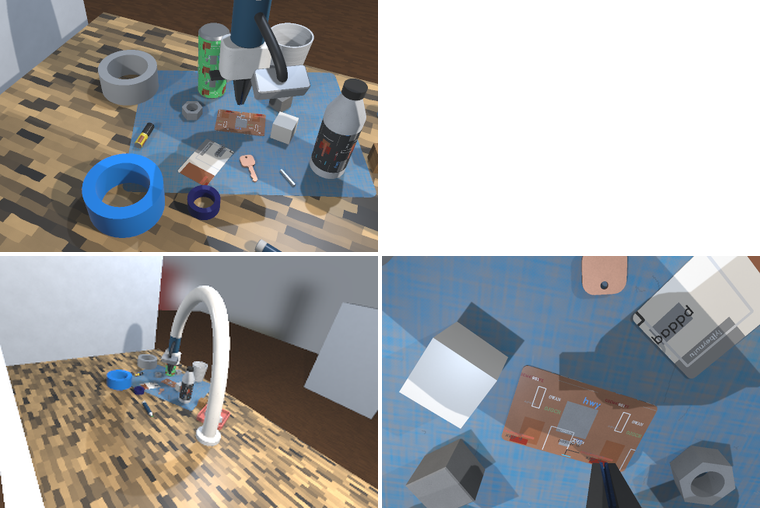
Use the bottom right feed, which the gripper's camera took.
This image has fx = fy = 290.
### Should the end effector go left or right so it's aligned with the block located at x=454, y=374?
Left.

### If I wanted my jaws lined up with the nut, how far would I slide sideways? I need it in cm.
7.7cm to the right.

### Along the gripper's pointing direction, how far is the fingertip plane from the block located at x=454, y=374? I need it in cm.
About 1.9cm.

### Relative to the gripper, how far over to the left or right is the card located at x=576, y=419? I need it in cm.
1.0cm to the left.

### Move the end effector until it points at the key — how far in each direction, sideways and vertical? I need it in cm.
0.2cm to the right and 8.7cm up.

### Tell me whether the hand should shift up or down, as the wrist camera sees it, to point at the block located at x=454, y=374.
Up.

### Would moving the gripper 4cm in its pointing direction leave it still before the card located at x=576, y=419?
Yep.

